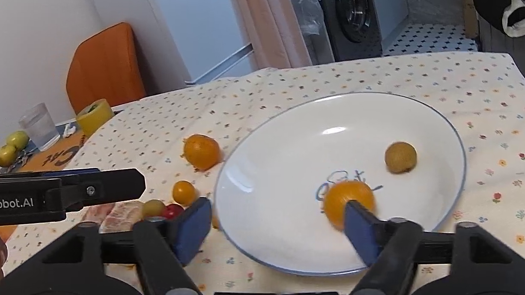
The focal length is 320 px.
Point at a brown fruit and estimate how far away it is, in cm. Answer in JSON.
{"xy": [400, 157], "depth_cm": 25.3}
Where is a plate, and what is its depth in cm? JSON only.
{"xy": [267, 154], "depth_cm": 31.5}
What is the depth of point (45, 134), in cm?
64.9
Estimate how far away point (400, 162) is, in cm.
25.4
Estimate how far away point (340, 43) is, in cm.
175.1
